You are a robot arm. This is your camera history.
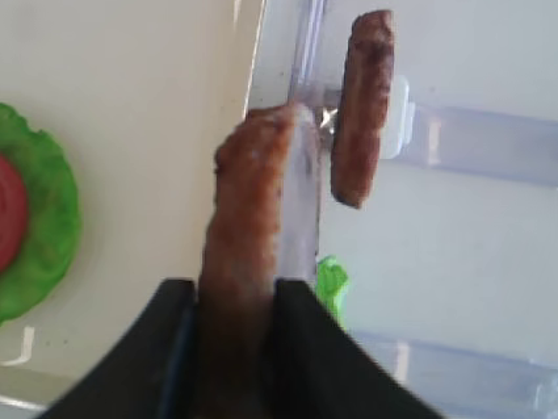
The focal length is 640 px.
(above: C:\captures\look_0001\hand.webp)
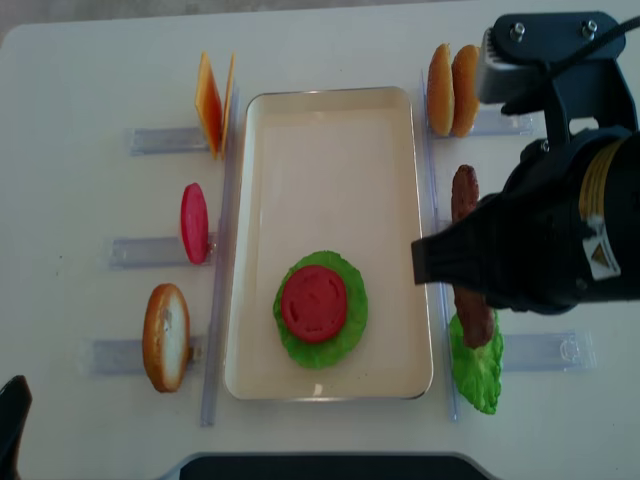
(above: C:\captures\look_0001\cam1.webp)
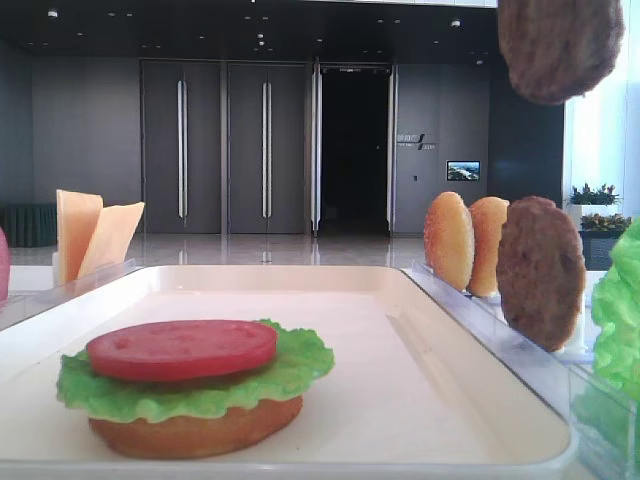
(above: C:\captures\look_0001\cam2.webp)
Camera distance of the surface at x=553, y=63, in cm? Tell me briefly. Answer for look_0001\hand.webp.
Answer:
The camera is separated from the surface at x=553, y=63 by 33.9cm.
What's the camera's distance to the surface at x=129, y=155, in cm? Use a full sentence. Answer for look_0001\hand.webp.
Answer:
The distance between the lens and the surface at x=129, y=155 is 34.3cm.
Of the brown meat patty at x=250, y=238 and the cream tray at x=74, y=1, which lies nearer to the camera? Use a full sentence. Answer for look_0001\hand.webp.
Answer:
In the comparison between the brown meat patty at x=250, y=238 and the cream tray at x=74, y=1, the closer to the camera is the brown meat patty.
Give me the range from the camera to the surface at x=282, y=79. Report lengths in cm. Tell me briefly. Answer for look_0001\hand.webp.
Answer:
The surface at x=282, y=79 sits 34.3cm from the camera.
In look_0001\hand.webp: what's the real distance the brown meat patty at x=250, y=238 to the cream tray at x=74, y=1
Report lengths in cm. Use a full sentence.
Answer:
A straight line from the brown meat patty at x=250, y=238 to the cream tray at x=74, y=1 would be 28.0cm long.
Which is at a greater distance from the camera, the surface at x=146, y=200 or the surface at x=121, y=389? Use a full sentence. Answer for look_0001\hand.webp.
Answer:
Measured from the camera, the farther of the surface at x=146, y=200 and the surface at x=121, y=389 is the surface at x=146, y=200.
